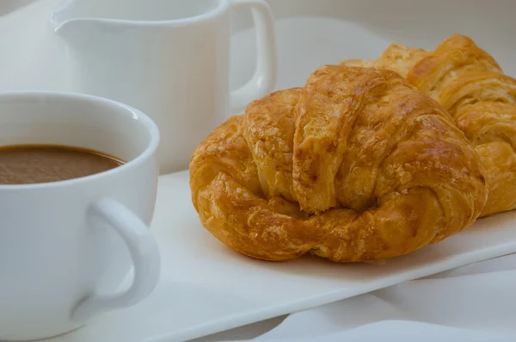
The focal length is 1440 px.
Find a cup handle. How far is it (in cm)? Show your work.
Pixel: (138, 255)
Edges: (116, 307), (131, 211)
Apparent size = sqrt((131 - 116)^2 + (307 - 211)^2) = 97 px
Physical size ≈ 3.7 cm
Distance = focal length * physical size / apparent size = 1440 * 3.7 / 97 = 54.9 cm
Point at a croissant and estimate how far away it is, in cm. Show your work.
Pixel: (337, 171)
Edges: (190, 182), (479, 161)
Apparent size = sqrt((479 - 190)^2 + (182 - 161)^2) = 290 px
Physical size ≈ 12.8 cm
Distance = focal length * physical size / apparent size = 1440 * 12.8 / 290 = 63.6 cm
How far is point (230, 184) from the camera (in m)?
0.649
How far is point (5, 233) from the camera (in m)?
0.541
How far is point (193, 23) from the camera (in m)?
0.735
